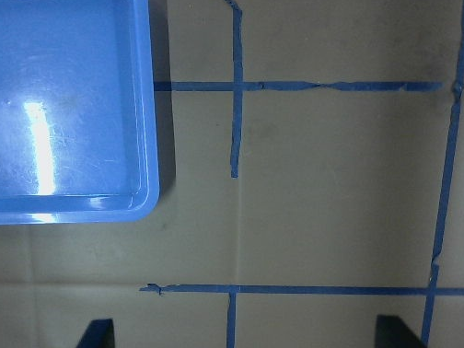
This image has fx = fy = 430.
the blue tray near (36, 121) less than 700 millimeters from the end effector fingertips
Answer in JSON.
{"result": true}
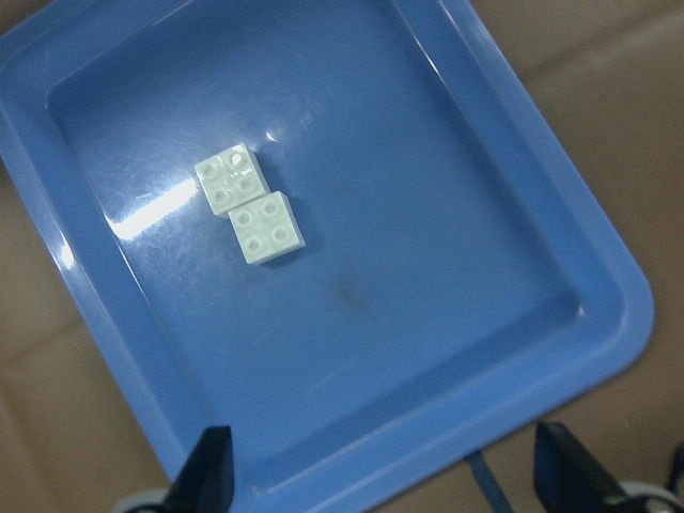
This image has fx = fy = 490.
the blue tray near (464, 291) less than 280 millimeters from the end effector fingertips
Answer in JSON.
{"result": true}
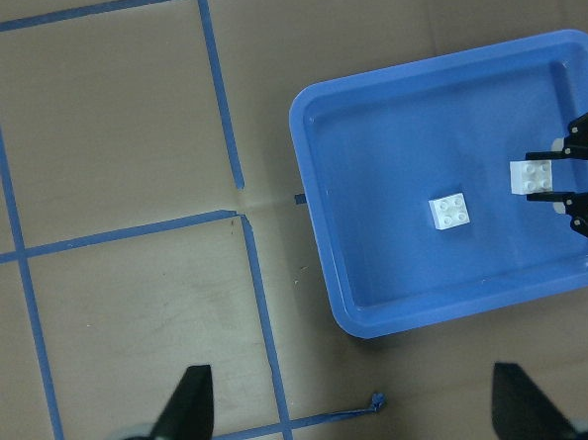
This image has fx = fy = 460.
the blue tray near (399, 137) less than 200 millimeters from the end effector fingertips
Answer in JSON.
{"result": false}
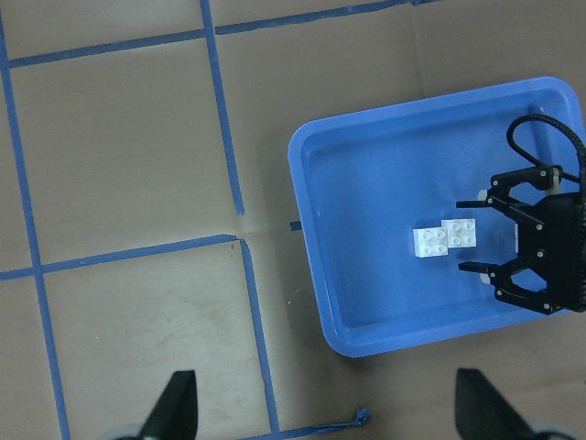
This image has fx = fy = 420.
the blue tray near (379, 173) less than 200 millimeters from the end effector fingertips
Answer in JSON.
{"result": false}
